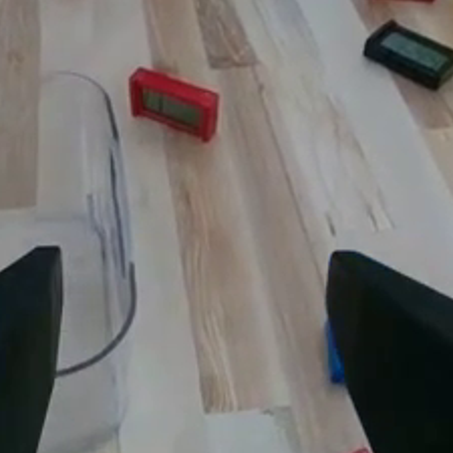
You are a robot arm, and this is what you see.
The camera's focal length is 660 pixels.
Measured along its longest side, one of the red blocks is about 2.6 inches.
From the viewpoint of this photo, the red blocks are 17.6 inches away.
